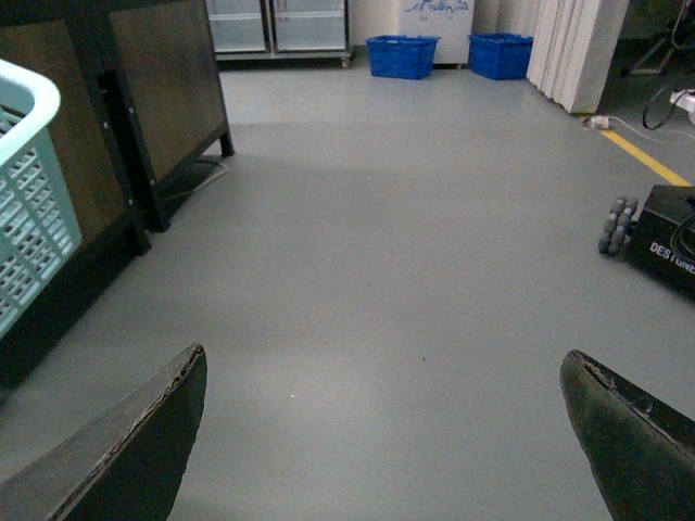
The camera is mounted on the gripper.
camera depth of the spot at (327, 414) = 72.2 cm
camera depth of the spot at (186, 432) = 8.7 cm
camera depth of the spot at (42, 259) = 43.3 cm
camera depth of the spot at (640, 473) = 7.6 cm
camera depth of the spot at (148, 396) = 7.7 cm
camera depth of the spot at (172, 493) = 8.3 cm
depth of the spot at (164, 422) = 7.8 cm
